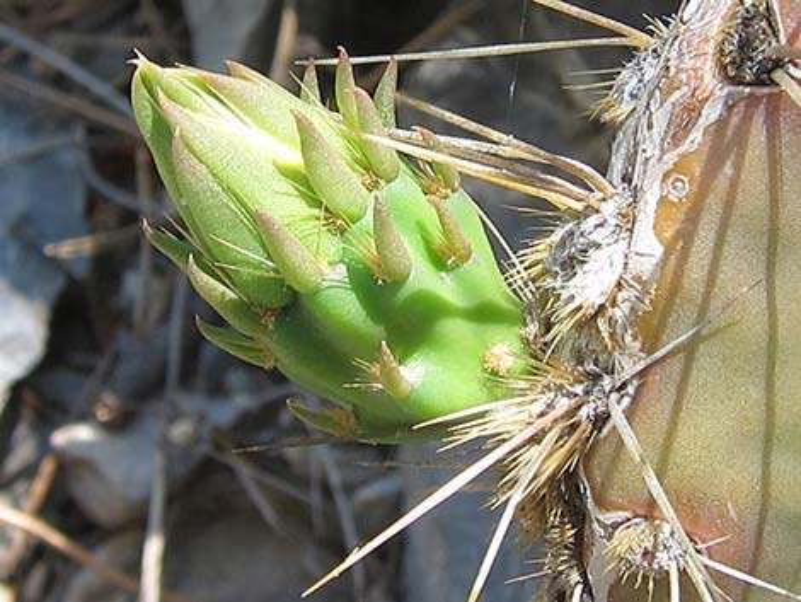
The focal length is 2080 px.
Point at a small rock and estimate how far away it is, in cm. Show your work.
Pixel: (132, 454)
Opposite edges: (67, 486), (261, 399)
Size in pixels = sqrt((261 - 67)^2 + (486 - 399)^2) = 213 px
True size ≈ 3.5 cm
Depth = focal length * true size / size in pixels = 2080 * 3.5 / 213 = 34.2 cm
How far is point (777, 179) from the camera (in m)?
0.163
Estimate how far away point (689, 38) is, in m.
0.169
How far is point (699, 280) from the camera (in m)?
0.165
